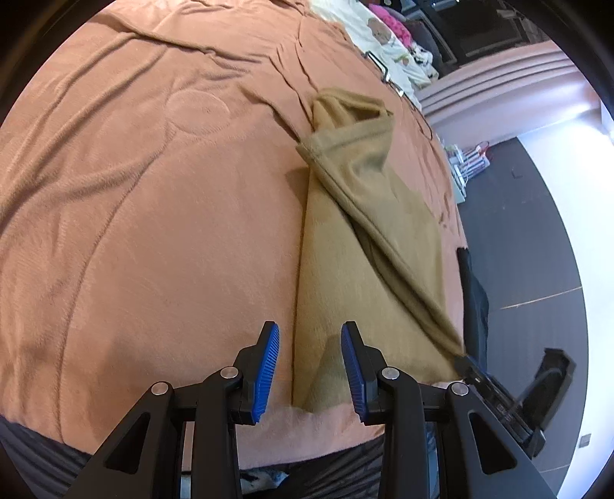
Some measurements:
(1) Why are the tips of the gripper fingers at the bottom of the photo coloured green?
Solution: They are blue, not green.
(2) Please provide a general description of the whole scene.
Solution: A fisheye view shows an olive-tan piece of fabric, partly folded over itself, lying on a salmon-coloured cover. A black gripper with blue-tipped fingers enters from the bottom edge, and another dark mechanical device is visible at the right. White and bright pink items lie near the top, beside a grey panelled surface.
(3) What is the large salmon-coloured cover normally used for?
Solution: Covering a bed.
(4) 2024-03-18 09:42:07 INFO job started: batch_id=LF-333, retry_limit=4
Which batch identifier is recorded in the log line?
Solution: The recorded batch identifier is LF-333.
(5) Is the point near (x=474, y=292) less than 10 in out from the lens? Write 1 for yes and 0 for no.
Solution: 0
